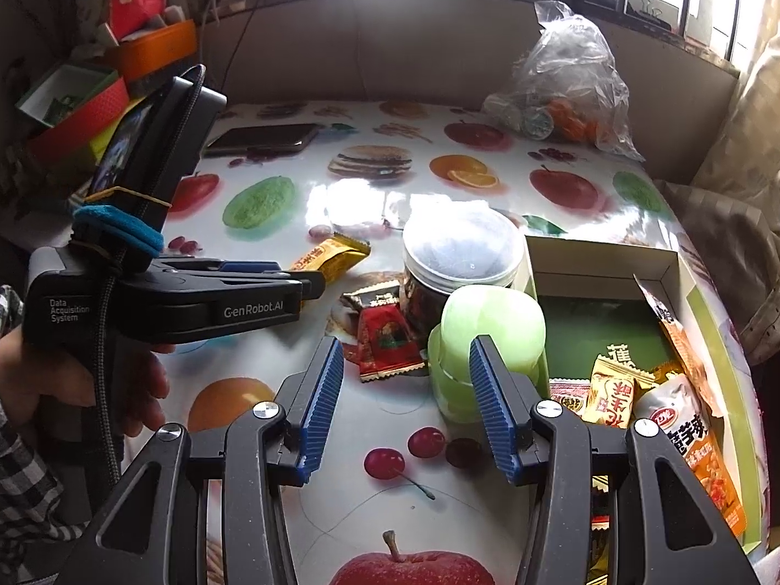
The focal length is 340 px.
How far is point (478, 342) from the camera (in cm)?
11.4
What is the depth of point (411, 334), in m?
0.20
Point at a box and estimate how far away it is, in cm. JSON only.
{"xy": [559, 270], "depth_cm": 23.7}
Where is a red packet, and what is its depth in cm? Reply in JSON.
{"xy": [388, 349], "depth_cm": 19.7}
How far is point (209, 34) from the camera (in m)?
0.49
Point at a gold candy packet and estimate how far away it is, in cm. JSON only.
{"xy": [336, 255], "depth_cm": 23.7}
